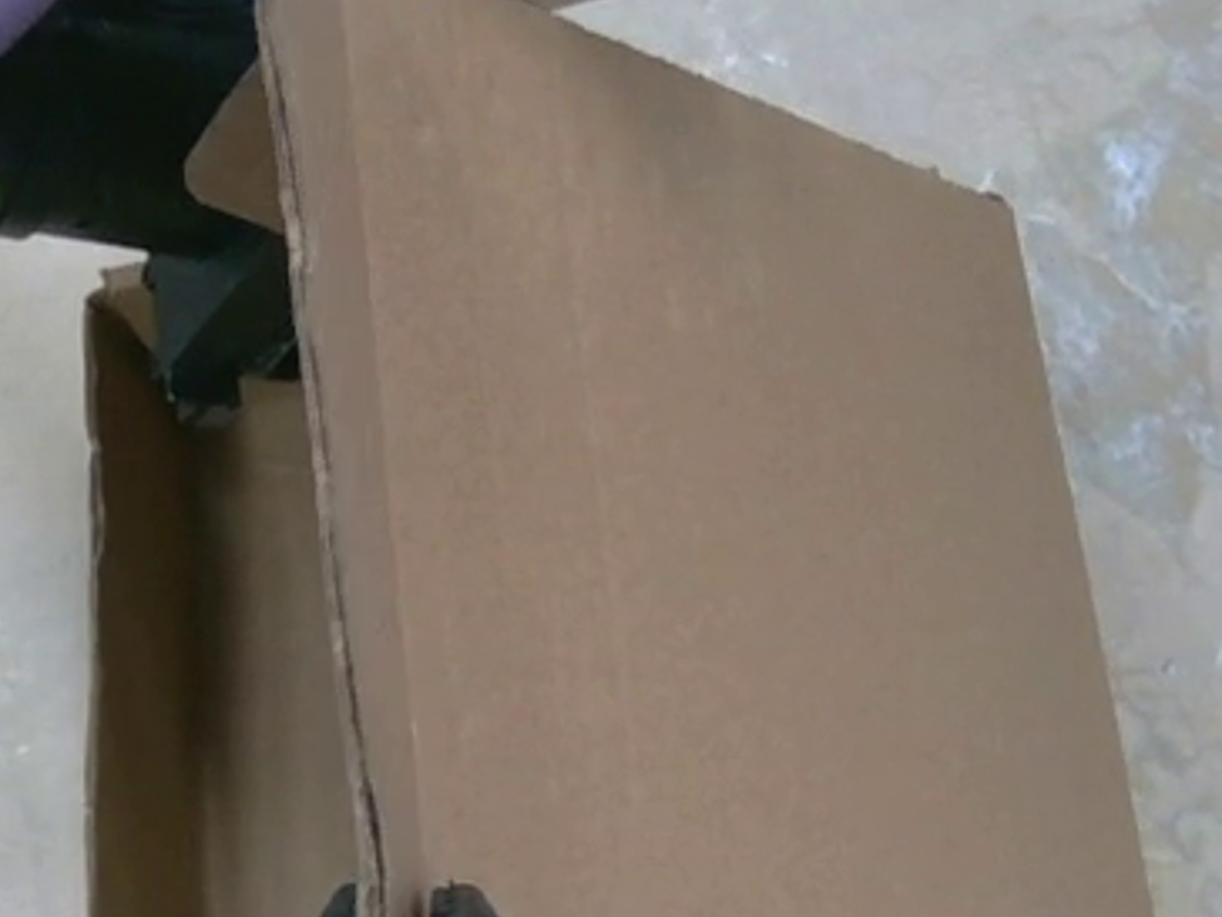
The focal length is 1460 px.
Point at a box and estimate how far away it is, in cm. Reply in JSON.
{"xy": [595, 613], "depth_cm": 18.0}
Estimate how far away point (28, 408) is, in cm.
38.4
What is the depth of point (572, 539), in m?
0.179
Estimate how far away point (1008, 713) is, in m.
0.248
